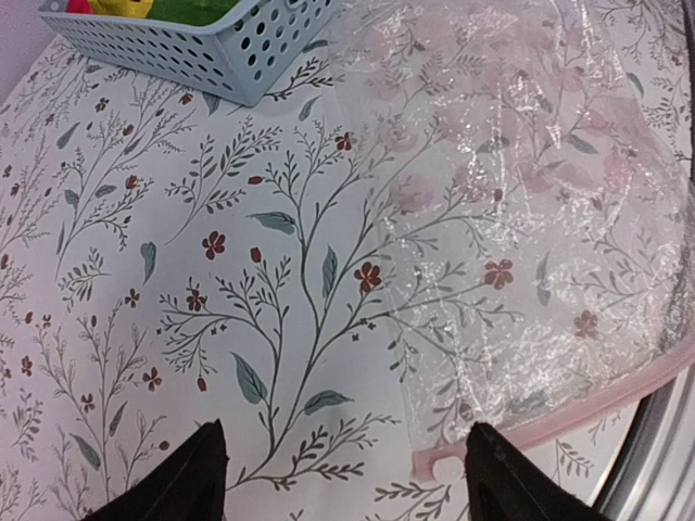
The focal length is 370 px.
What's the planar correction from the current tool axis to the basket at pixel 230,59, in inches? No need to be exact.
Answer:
Move 3in to the left and 4in up.
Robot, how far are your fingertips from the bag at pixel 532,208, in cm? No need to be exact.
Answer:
About 18cm.
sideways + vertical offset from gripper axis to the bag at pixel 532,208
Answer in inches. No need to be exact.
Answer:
You'd move 4in to the right and 1in up.
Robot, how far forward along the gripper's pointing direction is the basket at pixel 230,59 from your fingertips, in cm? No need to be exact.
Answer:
The basket at pixel 230,59: 16cm.
